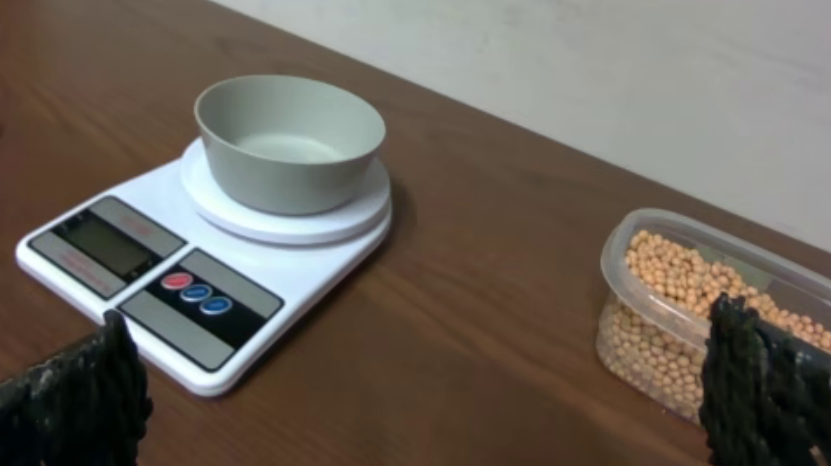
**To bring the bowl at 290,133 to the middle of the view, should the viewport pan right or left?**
left

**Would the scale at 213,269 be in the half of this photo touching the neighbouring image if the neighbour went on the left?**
yes

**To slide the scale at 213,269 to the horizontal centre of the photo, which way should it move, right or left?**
right

